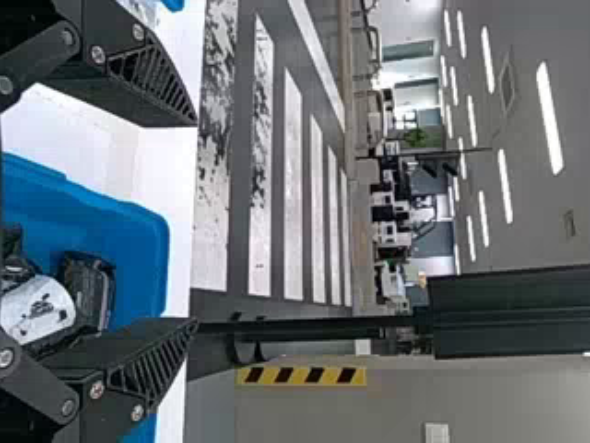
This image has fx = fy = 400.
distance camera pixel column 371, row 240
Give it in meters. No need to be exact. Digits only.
7.92
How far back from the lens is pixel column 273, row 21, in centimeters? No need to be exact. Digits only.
369
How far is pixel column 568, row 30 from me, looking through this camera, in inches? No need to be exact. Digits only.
140
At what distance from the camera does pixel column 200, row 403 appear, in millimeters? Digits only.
2073
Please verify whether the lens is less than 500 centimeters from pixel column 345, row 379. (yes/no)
yes
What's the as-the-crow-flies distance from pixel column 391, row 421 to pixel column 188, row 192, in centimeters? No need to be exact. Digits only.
197
